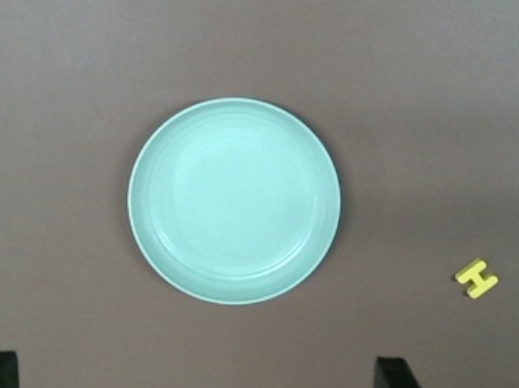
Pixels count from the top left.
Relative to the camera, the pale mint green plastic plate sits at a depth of 58.3 cm.
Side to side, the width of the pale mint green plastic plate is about 20.1 cm.
